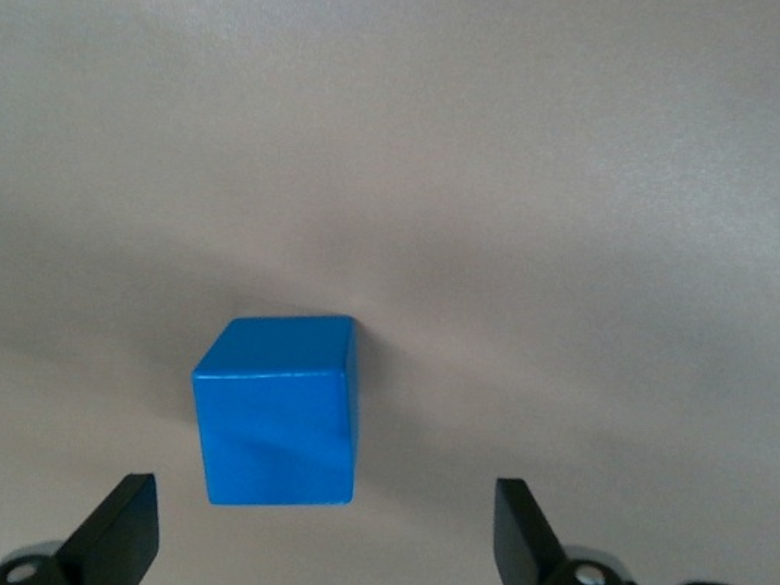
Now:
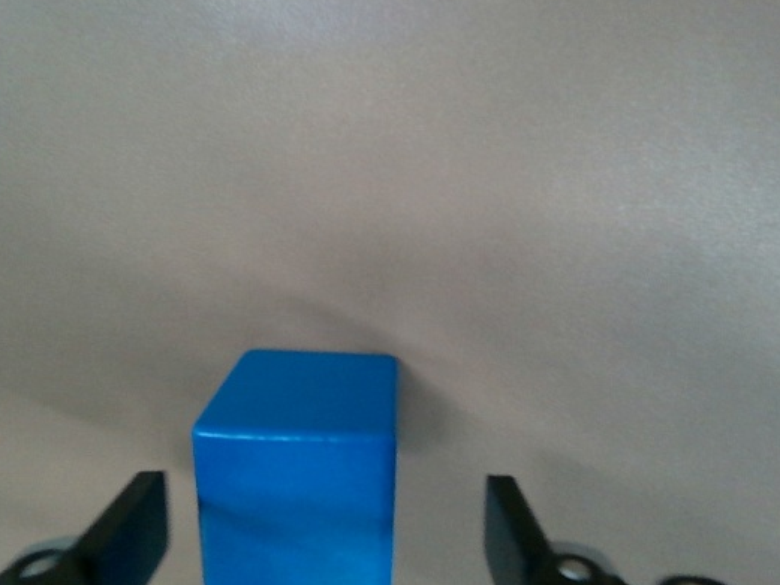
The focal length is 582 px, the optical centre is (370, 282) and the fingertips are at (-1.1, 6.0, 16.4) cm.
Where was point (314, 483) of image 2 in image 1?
[288, 410]
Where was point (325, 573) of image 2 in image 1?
[300, 480]
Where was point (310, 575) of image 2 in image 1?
[290, 482]
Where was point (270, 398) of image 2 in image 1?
[251, 350]
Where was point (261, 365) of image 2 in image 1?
[244, 329]
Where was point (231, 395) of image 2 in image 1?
[221, 350]
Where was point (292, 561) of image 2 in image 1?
[275, 472]
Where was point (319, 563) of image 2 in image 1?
[295, 471]
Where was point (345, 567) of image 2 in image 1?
[315, 475]
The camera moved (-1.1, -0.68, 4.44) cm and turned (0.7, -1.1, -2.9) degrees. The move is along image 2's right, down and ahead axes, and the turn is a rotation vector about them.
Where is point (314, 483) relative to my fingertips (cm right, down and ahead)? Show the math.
Same point in image 1: (288, 410)
Lens distortion: small
Without the rotation = (288, 410) rotated by (-0.7, 1.1, 2.9) degrees = (293, 413)
Shift in y = 413 - 483 = -70 px
Pixels from centre = 413 - 282 = 131 px
Depth = (focal length * move down - pixels from centre * move ahead) / shift = (582 * (-0.68) - 131 * 4.44) / (-70) = (-395.76 - 581.64) / (-70) = -977.4 / (-70) = 14.0 cm
Right of the camera = (x - centre x) * depth / focal length = (314 - 370) * 14.0 / 582 = -1.3 cm
Down from the camera = (y - centre y) * depth / focal length = (483 - 282) * 14.0 / 582 = 4.8 cm
Offset = (right, down, depth) - fingertips = (-1.3, 4.8, 14.0) - (-1.1, 6.0, 16.4) = (-0.2, -1.2, -2.4) cm
Would closing now pinch that exact spot? maybe
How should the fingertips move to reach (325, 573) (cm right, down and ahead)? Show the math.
Same point in image 1: (300, 480)
Lens distortion: small
Without the rotation = (300, 480) rotated by (-0.7, 1.1, 2.9) degrees = (301, 484)
Shift in y = 484 - 573 = -89 px
Pixels from centre = 484 - 282 = 202 px
Depth = (focal length * move down - pixels from centre * move ahead) / shift = (582 * (-0.68) - 202 * 4.44) / (-89) = (-395.76 - 896.88) / (-89) = -1292.64 / (-89) = 14.5 cm
Right of the camera = (x - centre x) * depth / focal length = (325 - 370) * 14.5 / 582 = -1.1 cm
Down from the camera = (y - centre y) * depth / focal length = (573 - 282) * 14.5 / 582 = 7.2 cm
Offset = (right, down, depth) - fingertips = (-1.1, 7.2, 14.5) - (-1.1, 6.0, 16.4) = (0.0, 1.2, -1.9) cm
Would closing now pinch that exact spot? maybe
